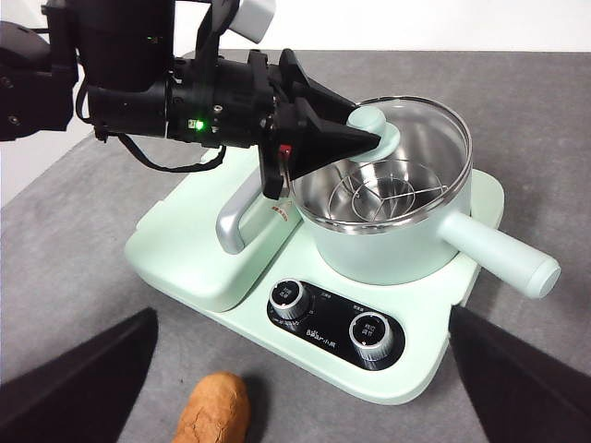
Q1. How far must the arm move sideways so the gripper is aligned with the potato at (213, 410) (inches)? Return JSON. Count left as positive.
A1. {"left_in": 3.0}

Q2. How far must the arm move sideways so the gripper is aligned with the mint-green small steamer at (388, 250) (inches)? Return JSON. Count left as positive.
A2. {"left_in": -2.7}

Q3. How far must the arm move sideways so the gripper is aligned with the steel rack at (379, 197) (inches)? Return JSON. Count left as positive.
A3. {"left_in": -2.9}

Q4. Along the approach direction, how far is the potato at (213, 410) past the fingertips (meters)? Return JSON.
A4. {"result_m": 0.172}

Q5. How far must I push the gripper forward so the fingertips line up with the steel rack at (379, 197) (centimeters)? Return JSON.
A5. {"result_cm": 27.7}

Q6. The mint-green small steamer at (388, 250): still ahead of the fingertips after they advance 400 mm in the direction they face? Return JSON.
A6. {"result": false}

